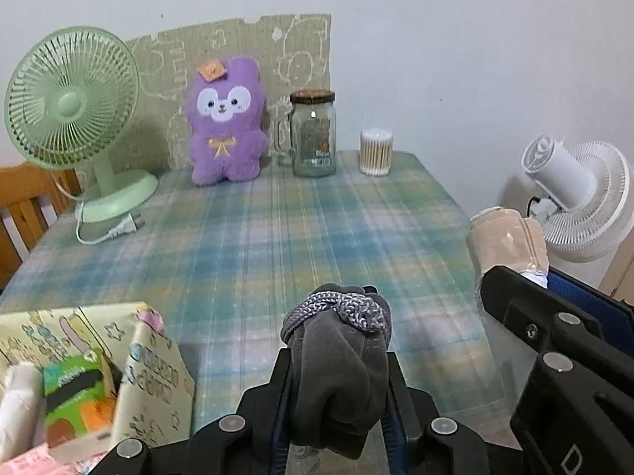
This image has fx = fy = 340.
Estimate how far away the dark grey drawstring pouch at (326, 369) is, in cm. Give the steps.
Actual size ≈ 2.8 cm
Edge pixels: (291, 367), (388, 374)
Size in the image = √((388 - 291)² + (374 - 367)²) = 97 px
Depth = focal length × actual size / size in the image = 340 × 2.8 / 97 = 9.8 cm
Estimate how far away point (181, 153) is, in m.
0.600
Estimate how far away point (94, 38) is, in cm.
29.2
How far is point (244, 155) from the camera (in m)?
0.525
